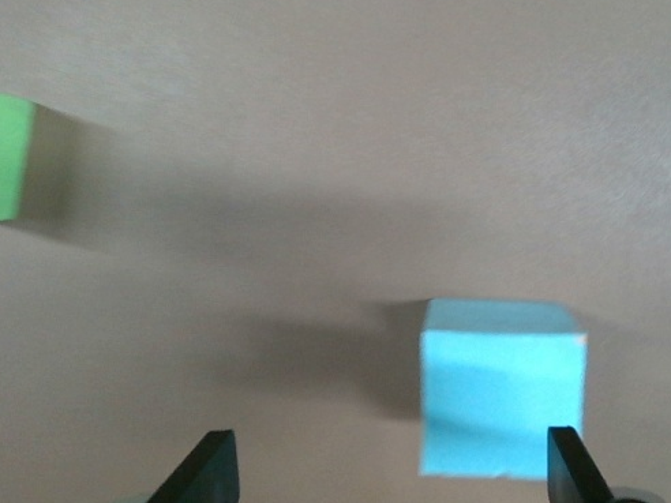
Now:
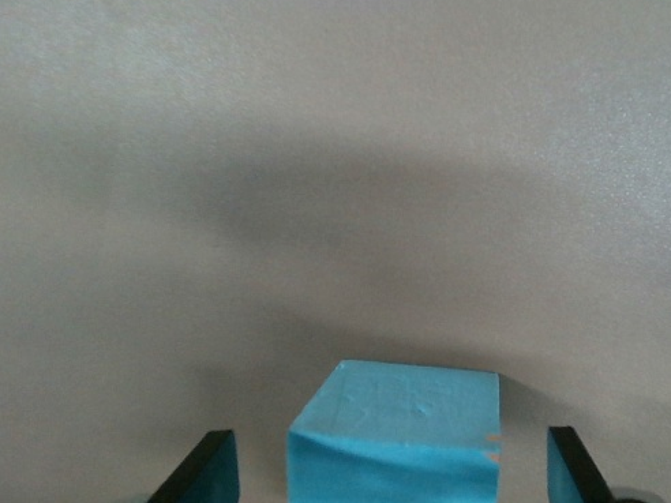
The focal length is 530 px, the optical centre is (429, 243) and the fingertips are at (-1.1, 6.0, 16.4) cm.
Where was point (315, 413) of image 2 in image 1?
[440, 325]
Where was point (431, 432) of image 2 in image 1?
[531, 328]
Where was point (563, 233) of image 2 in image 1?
[602, 191]
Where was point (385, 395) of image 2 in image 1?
[482, 314]
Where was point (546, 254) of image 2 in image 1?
[587, 209]
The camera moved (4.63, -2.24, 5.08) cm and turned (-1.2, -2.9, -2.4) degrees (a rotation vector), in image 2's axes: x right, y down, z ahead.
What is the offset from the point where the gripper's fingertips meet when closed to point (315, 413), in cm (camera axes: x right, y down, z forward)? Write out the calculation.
Same point in image 1: (440, 325)
Lens distortion: small
Without the rotation = (440, 325) rotated by (1.2, 2.9, 2.4) degrees = (464, 315)
Shift in x = 464 − 315 = 149 px
Pixels from centre = 464 − 429 = 35 px
Depth = (focal length × move right − pixels from centre × move ahead) / shift = (530 × 4.63 − 35 × 5.08) / 149 = (2453.9 − 177.8) / 149 = 2276.1 / 149 = 15.3 cm
Right of the camera = (x − centre x) × depth / focal length = (315 − 429) × 15.3 / 530 = -3.3 cm
Down from the camera = (y − centre y) × depth / focal length = (413 − 243) × 15.3 / 530 = 4.9 cm
From the fingertips = (right, down, depth) − fingertips = (-3.3, 4.9, 15.3) − (-1.1, 6.0, 16.4) = (-2.2, -1.1, -1.1) cm
If I closed now, would that point be between the fingertips? maybe
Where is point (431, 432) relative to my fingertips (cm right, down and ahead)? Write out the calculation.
Same point in image 1: (531, 328)
Lens distortion: small
Without the rotation = (531, 328) rotated by (1.2, 2.9, 2.4) degrees = (555, 322)
Shift in x = 555 − 431 = 124 px
Pixels from centre = 555 − 429 = 126 px
Depth = (focal length × move right − pixels from centre × move ahead) / shift = (530 × 4.63 − 126 × 5.08) / 124 = (2453.9 − 640.08) / 124 = 1813.82 / 124 = 14.6 cm
Right of the camera = (x − centre x) × depth / focal length = (431 − 429) × 14.6 / 530 = 0.1 cm
Down from the camera = (y − centre y) × depth / focal length = (432 − 243) × 14.6 / 530 = 5.2 cm
From the fingertips = (right, down, depth) − fingertips = (0.1, 5.2, 14.6) − (-1.1, 6.0, 16.4) = (1.2, -0.8, -1.8) cm
If I closed now, would that point be between the fingertips? yes
